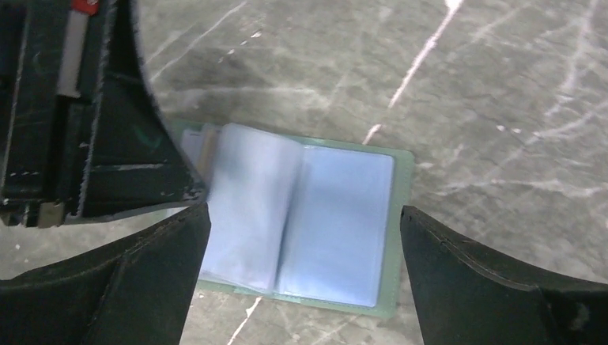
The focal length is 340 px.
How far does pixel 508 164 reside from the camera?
0.719ft

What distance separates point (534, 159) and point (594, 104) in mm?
56

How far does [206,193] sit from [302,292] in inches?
3.38

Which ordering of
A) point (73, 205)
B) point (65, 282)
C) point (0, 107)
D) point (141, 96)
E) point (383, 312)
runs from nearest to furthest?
point (65, 282)
point (0, 107)
point (73, 205)
point (141, 96)
point (383, 312)

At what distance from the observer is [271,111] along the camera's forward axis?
22.7 cm

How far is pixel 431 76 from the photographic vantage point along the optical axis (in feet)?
0.736

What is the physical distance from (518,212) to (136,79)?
0.232 metres

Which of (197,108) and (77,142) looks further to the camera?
(197,108)

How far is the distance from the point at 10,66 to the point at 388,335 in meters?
0.226

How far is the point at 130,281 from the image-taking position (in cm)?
8.9

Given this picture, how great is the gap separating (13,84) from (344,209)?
0.556 feet

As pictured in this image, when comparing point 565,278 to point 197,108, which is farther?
point 197,108

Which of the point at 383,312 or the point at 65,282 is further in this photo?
the point at 383,312

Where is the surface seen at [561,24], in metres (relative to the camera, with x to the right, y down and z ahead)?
(0.175, -0.100, 0.223)

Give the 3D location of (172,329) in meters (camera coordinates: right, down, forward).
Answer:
(-0.043, 0.052, 0.114)

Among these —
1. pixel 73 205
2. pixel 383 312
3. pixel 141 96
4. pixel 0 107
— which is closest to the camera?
pixel 0 107

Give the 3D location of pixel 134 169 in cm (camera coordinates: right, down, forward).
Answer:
(-8.1, -0.1, 16.6)

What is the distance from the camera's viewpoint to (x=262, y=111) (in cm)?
22.8

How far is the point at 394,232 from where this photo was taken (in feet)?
0.721

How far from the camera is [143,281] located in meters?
0.095

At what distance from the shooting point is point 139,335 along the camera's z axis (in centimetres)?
9.4

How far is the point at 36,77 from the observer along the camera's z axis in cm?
10.9

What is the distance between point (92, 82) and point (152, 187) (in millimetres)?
66
